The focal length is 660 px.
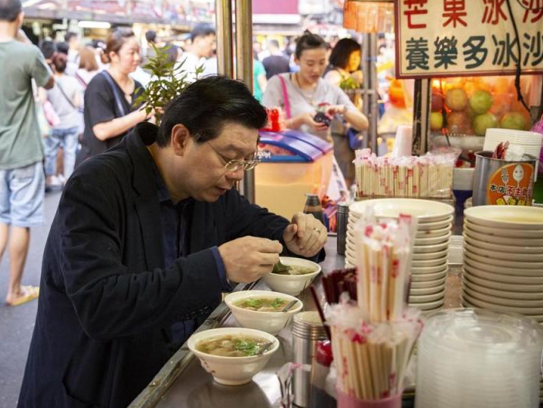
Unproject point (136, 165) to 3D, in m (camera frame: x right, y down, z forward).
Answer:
(-0.43, -0.12, 2.13)

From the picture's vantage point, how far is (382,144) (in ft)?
35.7

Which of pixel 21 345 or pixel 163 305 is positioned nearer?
pixel 163 305

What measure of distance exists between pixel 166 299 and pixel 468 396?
0.91m

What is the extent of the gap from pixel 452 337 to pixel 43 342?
1.39 meters

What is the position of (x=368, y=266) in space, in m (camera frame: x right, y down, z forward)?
(0.15, 0.10, 1.03)

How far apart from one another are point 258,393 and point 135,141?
0.99m

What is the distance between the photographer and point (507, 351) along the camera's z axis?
1131 mm

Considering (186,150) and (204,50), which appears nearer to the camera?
(186,150)

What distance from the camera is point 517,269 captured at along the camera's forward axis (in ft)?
4.56

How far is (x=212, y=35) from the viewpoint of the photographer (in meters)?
6.40

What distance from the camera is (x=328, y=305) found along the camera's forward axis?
131 cm

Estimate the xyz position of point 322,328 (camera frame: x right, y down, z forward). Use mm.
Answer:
(113, 276, 1484)

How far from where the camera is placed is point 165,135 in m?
2.17

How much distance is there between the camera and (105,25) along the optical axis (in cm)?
1690

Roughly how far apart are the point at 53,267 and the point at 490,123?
2702mm

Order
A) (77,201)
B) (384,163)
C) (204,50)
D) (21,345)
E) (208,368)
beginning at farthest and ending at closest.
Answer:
(204,50) > (21,345) > (384,163) > (77,201) > (208,368)

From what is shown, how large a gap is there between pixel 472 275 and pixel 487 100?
2613 millimetres

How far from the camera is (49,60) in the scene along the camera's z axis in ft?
28.7

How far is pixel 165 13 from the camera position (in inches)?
678

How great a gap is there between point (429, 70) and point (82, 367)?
262 centimetres

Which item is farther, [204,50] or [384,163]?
[204,50]

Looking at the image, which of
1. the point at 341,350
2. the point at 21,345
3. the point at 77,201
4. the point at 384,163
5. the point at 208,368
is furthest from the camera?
the point at 21,345
